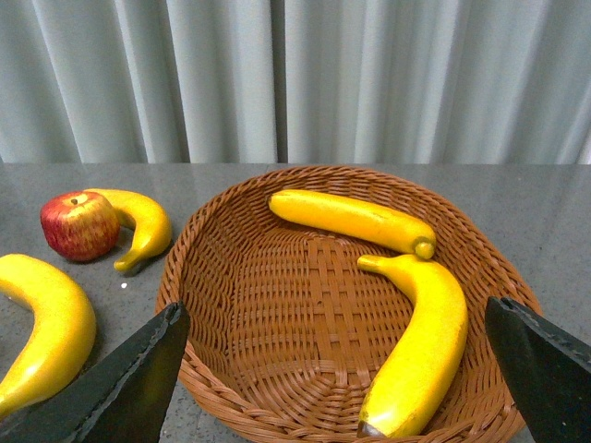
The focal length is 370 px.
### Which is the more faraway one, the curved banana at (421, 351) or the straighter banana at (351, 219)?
the straighter banana

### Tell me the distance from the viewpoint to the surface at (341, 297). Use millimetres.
about 326 mm

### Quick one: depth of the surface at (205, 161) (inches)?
about 26.0 in

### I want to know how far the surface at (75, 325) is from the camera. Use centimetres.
about 26.9 cm

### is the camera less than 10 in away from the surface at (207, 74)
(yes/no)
no

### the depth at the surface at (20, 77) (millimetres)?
about 594 mm

